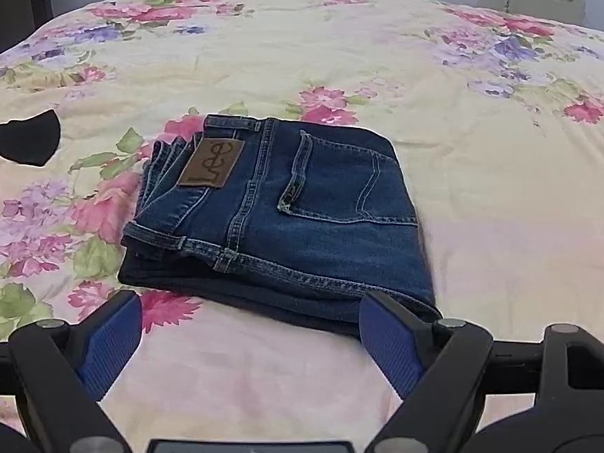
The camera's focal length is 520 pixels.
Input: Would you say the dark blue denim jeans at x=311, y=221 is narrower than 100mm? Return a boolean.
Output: false
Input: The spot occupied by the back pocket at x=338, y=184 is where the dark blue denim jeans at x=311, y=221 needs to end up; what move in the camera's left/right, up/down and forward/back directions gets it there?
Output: right by 34mm, up by 32mm, forward by 59mm
